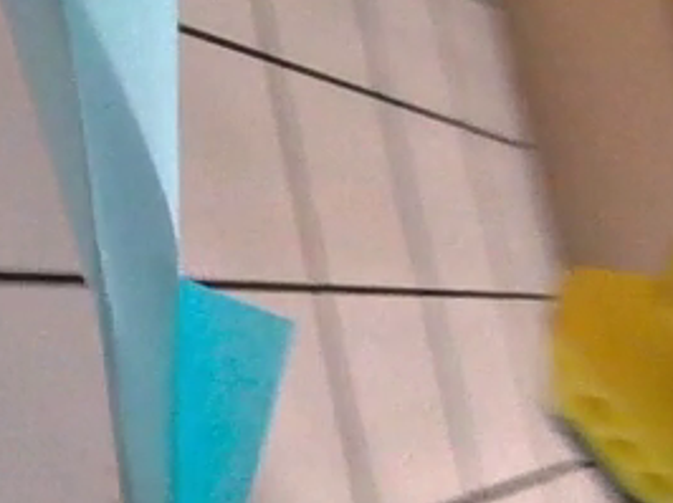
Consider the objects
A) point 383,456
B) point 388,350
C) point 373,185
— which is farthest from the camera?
point 373,185

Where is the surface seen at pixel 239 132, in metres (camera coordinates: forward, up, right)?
(0.393, 0.046, -0.038)

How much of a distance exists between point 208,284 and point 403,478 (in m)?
0.138

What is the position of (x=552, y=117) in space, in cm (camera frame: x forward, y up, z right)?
(72.6, 9.0, 14.4)

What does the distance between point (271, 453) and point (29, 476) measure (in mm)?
115

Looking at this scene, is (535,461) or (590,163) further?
(590,163)

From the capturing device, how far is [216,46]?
0.396m

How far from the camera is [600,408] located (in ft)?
0.764

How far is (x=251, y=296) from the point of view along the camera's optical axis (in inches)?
14.51

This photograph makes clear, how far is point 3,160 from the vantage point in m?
0.280

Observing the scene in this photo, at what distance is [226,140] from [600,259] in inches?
15.38

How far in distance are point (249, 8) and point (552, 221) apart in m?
0.328

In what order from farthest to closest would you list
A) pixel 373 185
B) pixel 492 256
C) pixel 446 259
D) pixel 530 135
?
pixel 530 135, pixel 492 256, pixel 446 259, pixel 373 185

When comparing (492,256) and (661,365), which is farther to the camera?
(492,256)

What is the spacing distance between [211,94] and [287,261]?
0.233 feet

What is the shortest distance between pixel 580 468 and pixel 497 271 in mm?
131

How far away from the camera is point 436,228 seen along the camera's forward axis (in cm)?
53.0

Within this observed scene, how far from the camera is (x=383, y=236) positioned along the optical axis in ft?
1.561

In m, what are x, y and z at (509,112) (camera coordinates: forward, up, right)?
(0.679, 0.088, 0.108)

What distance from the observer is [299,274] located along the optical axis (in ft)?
1.326

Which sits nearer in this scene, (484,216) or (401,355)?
(401,355)

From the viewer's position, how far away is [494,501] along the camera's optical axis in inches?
19.83

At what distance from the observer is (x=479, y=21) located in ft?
2.216
